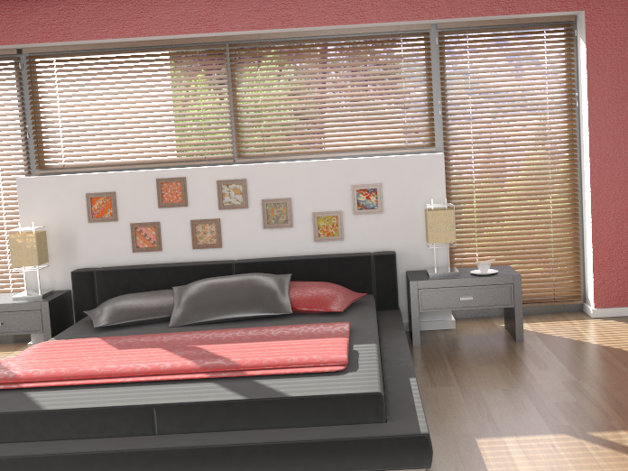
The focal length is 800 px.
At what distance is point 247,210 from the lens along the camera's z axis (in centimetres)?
545

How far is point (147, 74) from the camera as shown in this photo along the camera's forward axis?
5680 mm

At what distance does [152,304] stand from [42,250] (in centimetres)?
101

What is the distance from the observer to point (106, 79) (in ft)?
18.6

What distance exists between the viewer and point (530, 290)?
5685 millimetres

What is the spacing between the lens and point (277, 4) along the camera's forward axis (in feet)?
17.6

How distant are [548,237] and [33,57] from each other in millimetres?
3847

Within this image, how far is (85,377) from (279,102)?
106 inches

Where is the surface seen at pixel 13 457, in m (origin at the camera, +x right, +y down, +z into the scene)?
(-1.15, 0.85, 3.14)

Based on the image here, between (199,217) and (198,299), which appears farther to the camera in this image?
(199,217)

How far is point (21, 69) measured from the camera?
5742 millimetres

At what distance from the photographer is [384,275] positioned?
5258 mm

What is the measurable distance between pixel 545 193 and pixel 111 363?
3.29m

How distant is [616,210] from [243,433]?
11.1 feet

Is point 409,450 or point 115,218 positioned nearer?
point 409,450

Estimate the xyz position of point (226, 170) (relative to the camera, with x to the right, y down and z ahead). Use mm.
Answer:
(-592, -442, 5430)

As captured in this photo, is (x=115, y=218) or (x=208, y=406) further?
(x=115, y=218)

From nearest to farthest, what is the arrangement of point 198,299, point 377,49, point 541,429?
point 541,429
point 198,299
point 377,49

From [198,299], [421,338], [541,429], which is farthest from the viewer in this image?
[421,338]

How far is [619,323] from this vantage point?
17.3 ft

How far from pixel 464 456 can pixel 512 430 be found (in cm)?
35

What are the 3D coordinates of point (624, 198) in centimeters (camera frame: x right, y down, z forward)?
(213, -26, 539)

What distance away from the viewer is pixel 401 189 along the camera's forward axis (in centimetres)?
537
